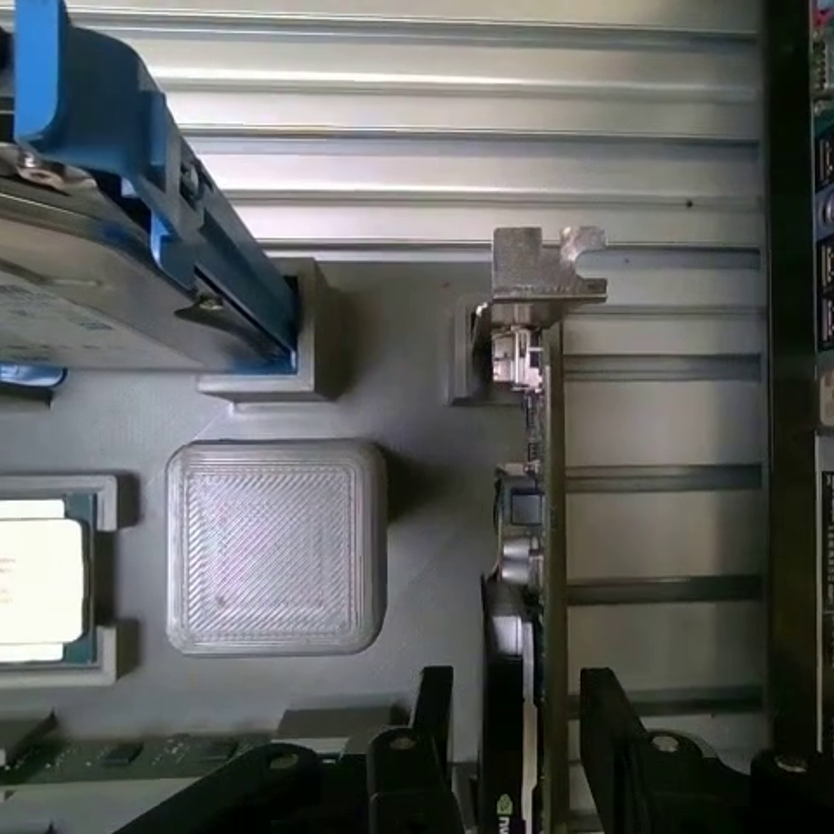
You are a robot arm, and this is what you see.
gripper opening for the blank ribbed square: 1.1 inches
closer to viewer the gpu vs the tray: The gpu
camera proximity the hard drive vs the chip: The hard drive
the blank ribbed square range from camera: 3.4 inches
